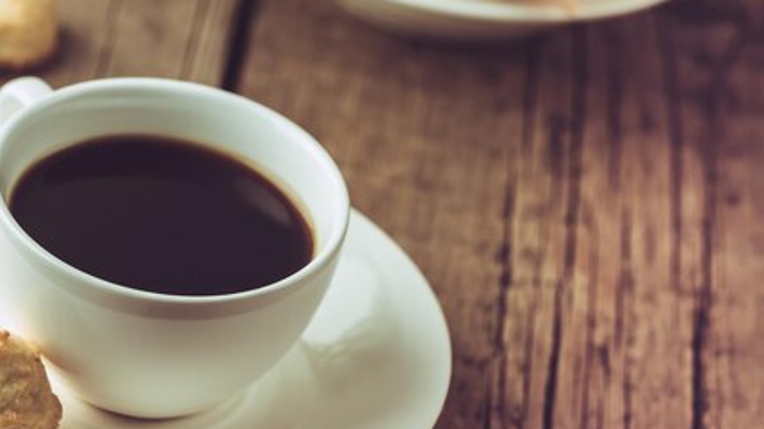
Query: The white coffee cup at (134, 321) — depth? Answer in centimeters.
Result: around 46.6 cm
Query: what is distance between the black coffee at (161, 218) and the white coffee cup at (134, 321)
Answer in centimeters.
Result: around 4.5 cm
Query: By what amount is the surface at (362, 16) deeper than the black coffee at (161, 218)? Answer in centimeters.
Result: around 18.6 cm
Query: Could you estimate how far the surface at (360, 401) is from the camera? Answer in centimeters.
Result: around 51.3 cm
